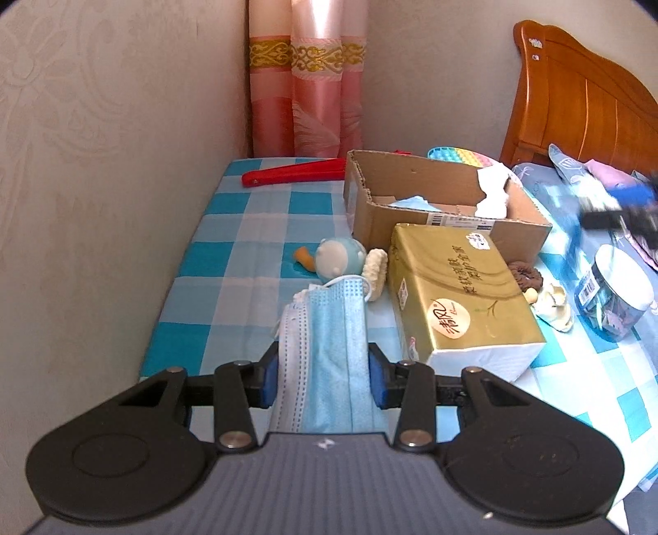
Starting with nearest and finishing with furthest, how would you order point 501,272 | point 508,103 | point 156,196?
1. point 501,272
2. point 156,196
3. point 508,103

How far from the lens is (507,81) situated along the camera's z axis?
889mm

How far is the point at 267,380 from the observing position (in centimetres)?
10.2

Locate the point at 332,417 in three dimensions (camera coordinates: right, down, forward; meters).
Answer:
(0.003, 0.057, 0.115)

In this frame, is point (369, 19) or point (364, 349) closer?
point (364, 349)

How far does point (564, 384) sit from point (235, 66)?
2.113ft

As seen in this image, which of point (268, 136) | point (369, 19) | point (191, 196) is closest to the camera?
point (191, 196)

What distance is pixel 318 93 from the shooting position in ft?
1.554

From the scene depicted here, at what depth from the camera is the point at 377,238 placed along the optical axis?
0.280 meters

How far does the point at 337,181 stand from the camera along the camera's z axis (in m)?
0.444

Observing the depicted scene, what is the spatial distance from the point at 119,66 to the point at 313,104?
0.407 metres

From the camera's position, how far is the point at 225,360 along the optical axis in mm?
225

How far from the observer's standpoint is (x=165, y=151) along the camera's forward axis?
0.245 meters

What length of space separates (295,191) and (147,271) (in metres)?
0.243

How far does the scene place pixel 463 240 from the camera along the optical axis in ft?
0.810

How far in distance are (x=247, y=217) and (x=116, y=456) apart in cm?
34.2

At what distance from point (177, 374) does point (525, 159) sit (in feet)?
4.253

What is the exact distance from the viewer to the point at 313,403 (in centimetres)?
11.5

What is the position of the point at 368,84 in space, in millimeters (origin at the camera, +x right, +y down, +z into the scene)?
(159, -707, 961)

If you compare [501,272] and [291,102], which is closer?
[501,272]

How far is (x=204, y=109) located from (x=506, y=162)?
115.2cm

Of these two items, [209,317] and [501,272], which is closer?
[501,272]

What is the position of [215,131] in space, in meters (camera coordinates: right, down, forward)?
(-0.158, -0.211, 0.386)
